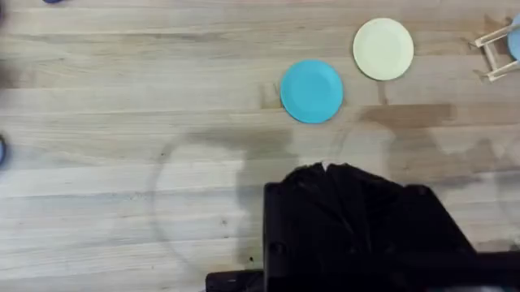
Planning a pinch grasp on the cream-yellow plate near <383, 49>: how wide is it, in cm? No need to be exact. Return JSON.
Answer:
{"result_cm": 12}
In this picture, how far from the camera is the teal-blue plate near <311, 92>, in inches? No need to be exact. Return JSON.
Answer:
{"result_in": 21}
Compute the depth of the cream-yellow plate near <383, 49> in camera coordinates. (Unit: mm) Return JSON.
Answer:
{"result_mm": 548}
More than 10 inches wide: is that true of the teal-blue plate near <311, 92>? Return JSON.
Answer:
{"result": false}
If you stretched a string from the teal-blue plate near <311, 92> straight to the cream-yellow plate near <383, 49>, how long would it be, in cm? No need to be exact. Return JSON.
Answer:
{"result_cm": 16}
